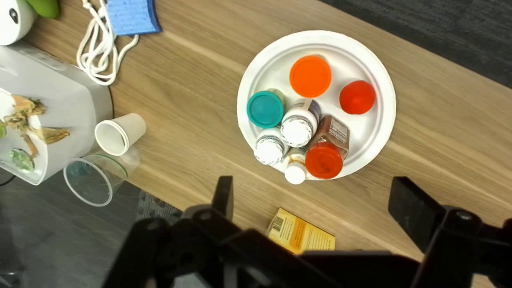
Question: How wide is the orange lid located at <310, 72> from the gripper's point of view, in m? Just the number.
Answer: 0.05

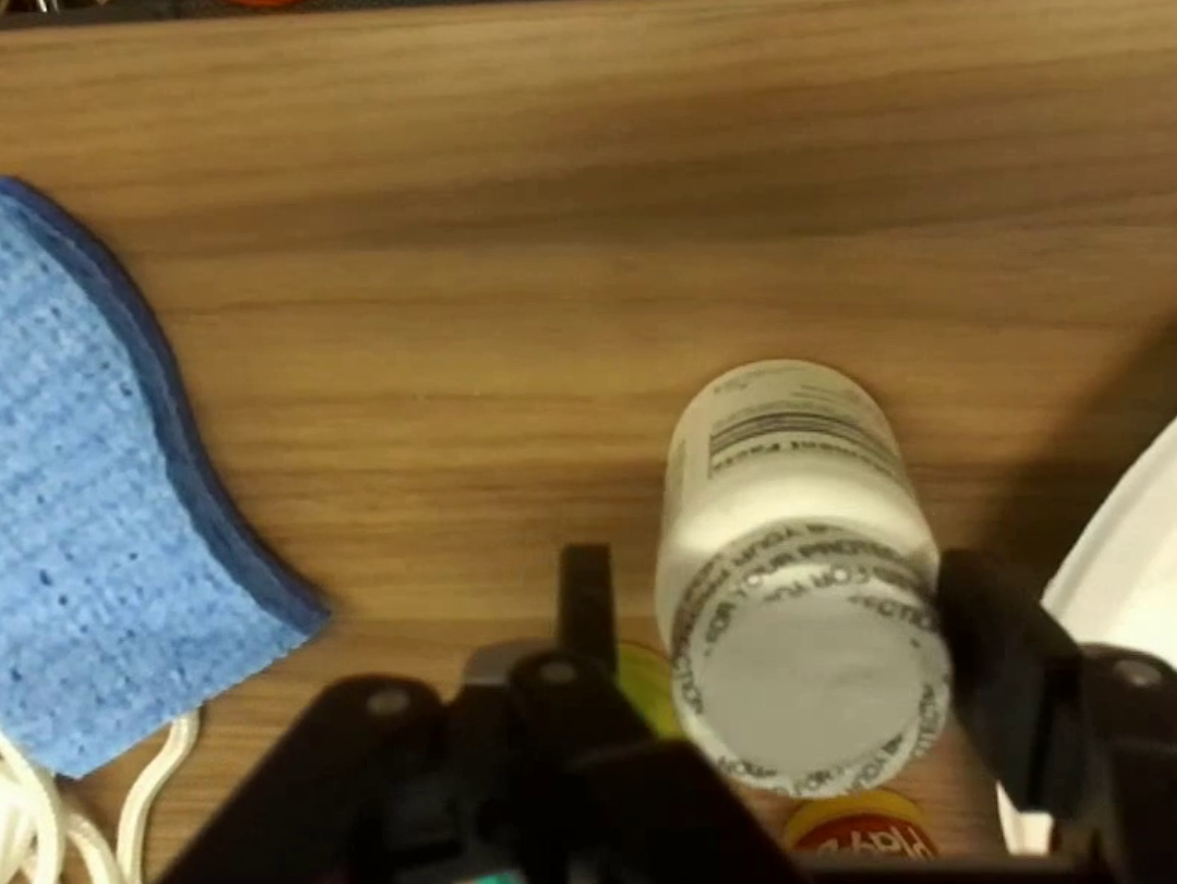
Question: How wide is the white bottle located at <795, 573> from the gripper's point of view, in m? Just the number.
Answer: 0.04

